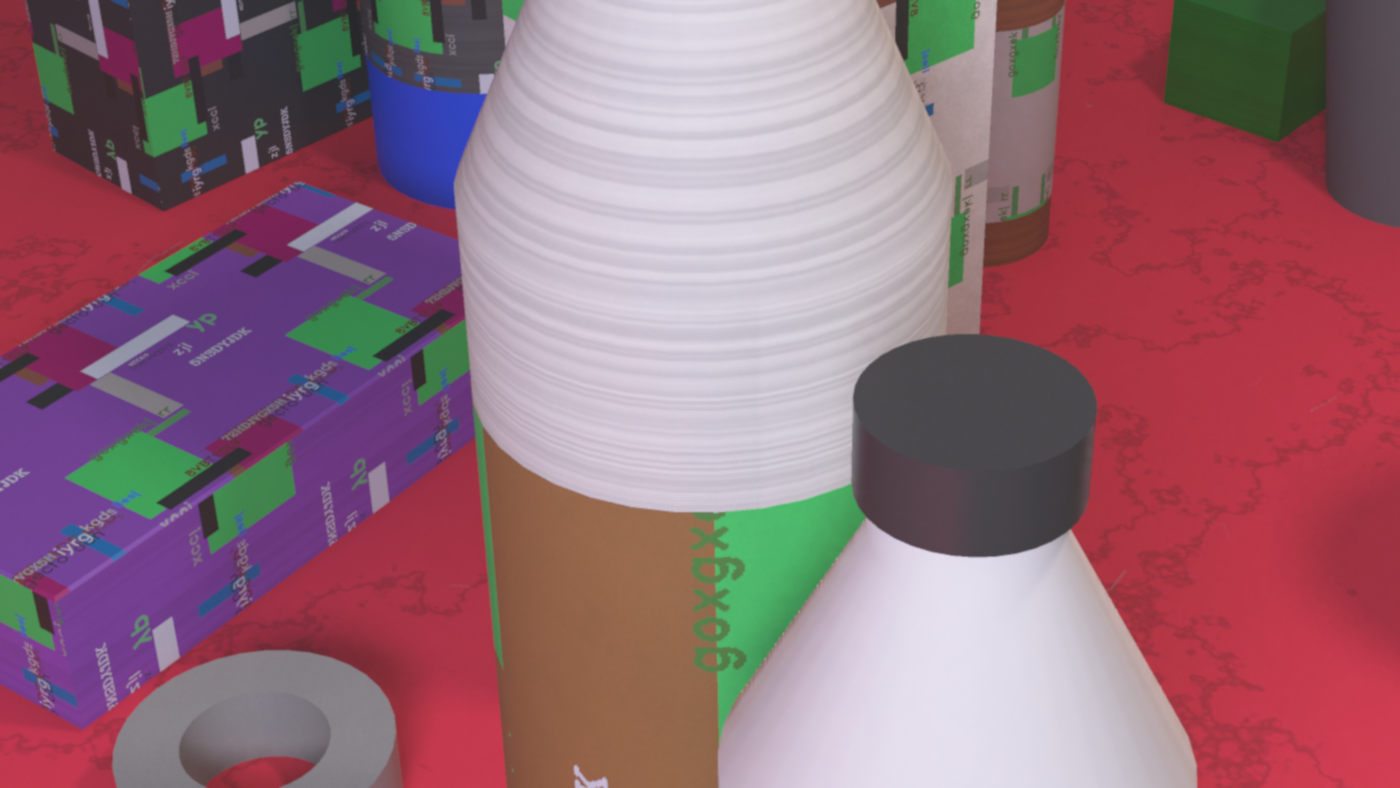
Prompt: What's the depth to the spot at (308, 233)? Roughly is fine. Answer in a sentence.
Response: From the viewpoint of this photo, the spot at (308, 233) is 0.65m away.

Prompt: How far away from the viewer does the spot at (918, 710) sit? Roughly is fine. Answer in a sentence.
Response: Relative to the camera, the spot at (918, 710) sits at a depth of 0.30m.

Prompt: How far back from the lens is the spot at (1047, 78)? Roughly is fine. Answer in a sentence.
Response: The spot at (1047, 78) lies at roughly 0.68m from the camera.

